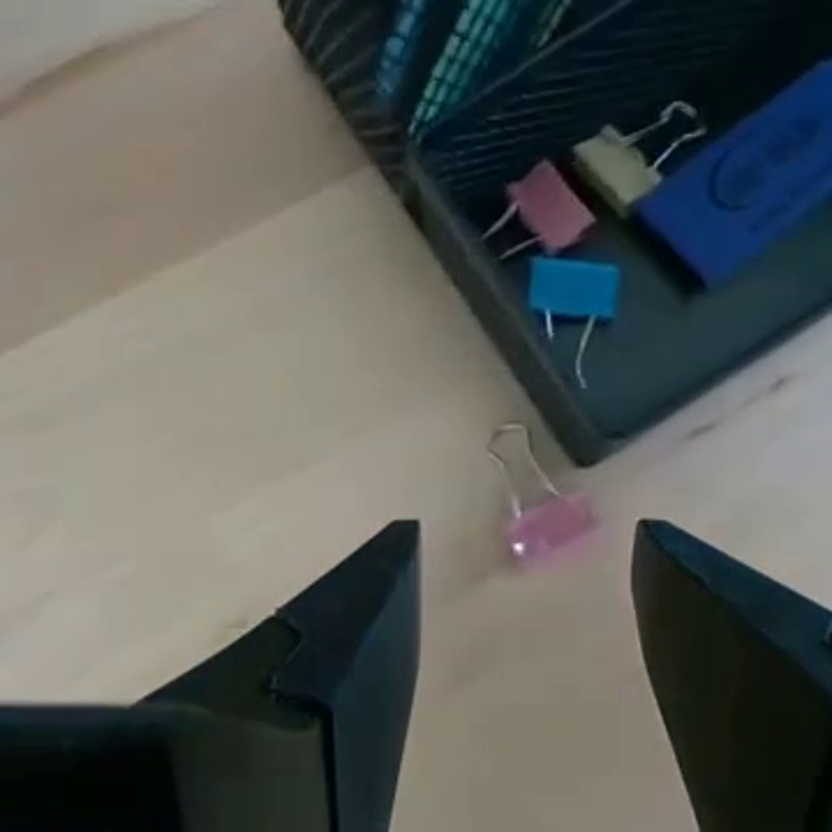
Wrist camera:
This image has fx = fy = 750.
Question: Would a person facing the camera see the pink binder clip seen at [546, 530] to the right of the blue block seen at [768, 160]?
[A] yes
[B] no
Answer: A

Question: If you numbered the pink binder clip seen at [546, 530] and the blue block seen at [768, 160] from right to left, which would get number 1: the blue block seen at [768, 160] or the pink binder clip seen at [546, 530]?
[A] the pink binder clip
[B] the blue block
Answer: B

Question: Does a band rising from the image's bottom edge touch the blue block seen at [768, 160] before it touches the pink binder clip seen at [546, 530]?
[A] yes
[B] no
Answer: B

